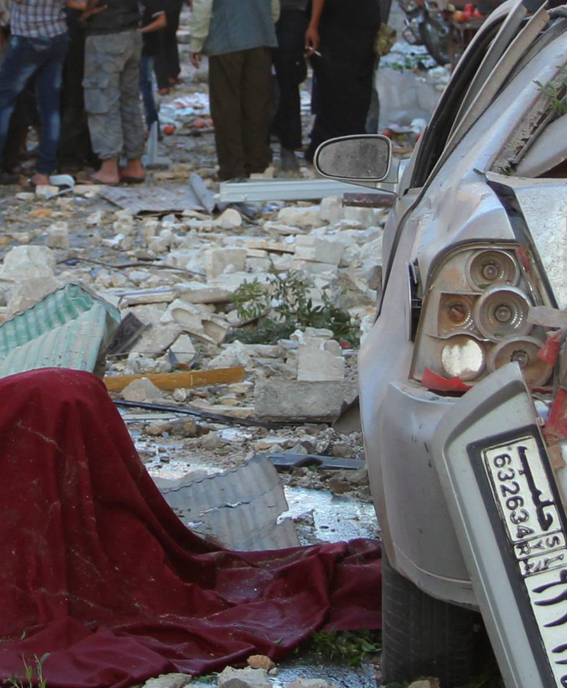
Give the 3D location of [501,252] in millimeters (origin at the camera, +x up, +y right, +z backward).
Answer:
(186, 444, -3405)

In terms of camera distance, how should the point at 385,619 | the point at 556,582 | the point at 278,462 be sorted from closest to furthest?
1. the point at 556,582
2. the point at 385,619
3. the point at 278,462

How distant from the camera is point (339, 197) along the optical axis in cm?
1069

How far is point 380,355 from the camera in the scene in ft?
12.6

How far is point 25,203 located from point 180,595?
23.1 feet

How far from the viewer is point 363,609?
14.0 feet

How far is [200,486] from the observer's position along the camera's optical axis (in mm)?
5286

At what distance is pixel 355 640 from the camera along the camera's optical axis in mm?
4145

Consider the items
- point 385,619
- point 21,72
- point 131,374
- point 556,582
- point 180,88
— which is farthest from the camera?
point 180,88

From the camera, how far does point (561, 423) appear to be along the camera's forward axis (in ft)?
10.4

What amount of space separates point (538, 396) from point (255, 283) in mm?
5097

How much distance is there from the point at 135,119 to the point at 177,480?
21.3 ft

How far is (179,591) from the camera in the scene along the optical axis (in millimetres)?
4317

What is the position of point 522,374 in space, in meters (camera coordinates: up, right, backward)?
(-0.06, 0.46, -3.24)

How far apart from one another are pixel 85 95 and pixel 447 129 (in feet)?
21.4

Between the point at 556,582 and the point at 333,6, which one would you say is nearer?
the point at 556,582

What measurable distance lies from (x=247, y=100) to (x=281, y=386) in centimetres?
543

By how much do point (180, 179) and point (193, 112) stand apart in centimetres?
373

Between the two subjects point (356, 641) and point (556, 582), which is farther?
point (356, 641)

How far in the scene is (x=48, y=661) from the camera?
387 cm

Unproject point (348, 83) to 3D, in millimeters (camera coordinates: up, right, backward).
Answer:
(1852, 461, -11815)

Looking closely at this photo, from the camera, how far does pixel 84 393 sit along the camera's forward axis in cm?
416

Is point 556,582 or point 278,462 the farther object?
point 278,462
